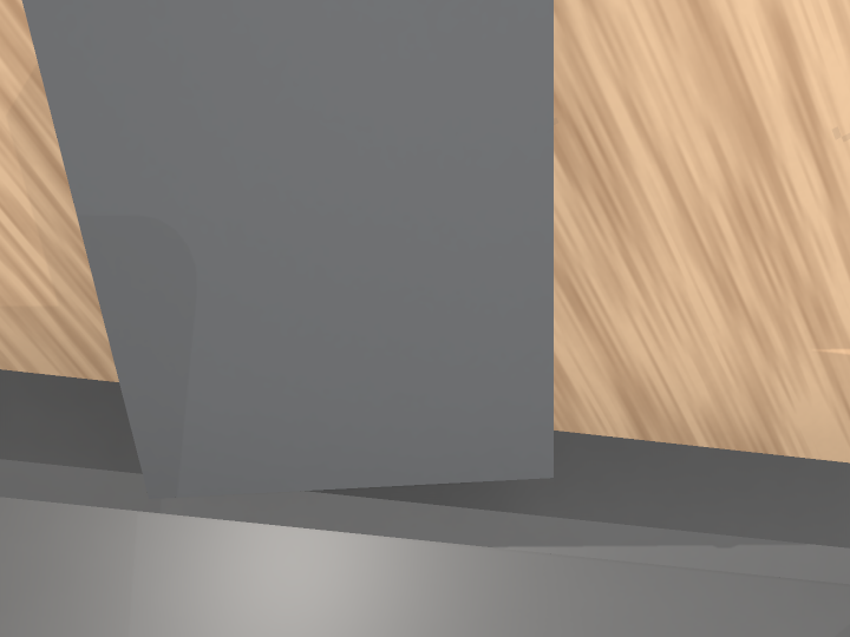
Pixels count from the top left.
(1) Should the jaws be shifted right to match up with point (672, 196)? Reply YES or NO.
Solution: YES.
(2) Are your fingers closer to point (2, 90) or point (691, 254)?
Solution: Point (691, 254).
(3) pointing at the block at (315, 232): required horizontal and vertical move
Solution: Left: 0.9 cm and up: 4.5 cm.
